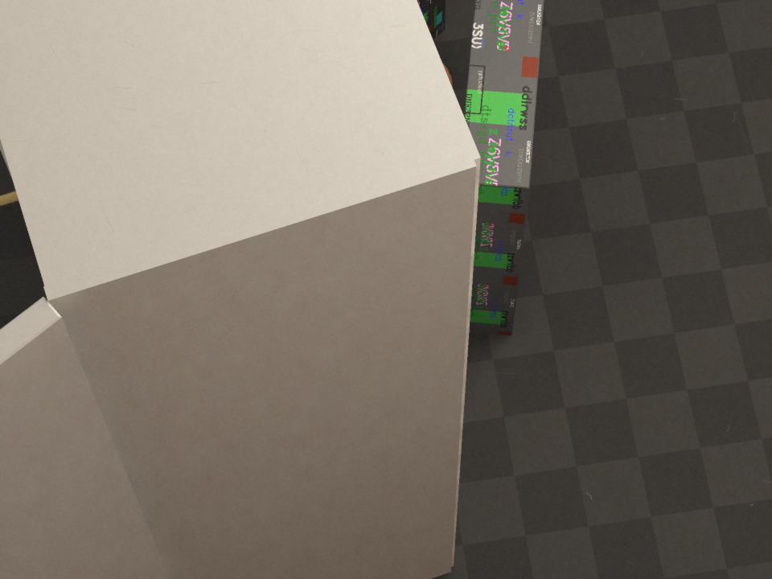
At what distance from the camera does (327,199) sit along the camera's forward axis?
959mm

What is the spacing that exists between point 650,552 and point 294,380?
0.578 metres

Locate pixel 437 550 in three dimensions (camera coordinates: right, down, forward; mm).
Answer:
(39, 199, 1550)

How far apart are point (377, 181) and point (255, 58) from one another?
3.53 inches

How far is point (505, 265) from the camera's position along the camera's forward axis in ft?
5.151

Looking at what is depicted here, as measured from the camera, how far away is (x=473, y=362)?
1691mm

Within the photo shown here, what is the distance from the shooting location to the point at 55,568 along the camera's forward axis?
118.4 centimetres

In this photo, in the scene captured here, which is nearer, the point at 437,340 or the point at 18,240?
the point at 437,340

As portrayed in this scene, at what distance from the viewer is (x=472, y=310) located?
1.658m

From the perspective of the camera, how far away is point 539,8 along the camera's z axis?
1.502m

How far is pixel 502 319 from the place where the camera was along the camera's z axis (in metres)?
1.669

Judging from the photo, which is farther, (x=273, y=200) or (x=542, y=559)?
(x=542, y=559)

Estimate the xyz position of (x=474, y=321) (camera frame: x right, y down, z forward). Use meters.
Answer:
(0.073, 0.026, 1.678)

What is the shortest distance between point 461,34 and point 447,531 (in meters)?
0.508

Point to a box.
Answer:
(502, 149)

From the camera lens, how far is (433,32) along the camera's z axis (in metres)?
1.802

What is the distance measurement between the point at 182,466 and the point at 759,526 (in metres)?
0.610
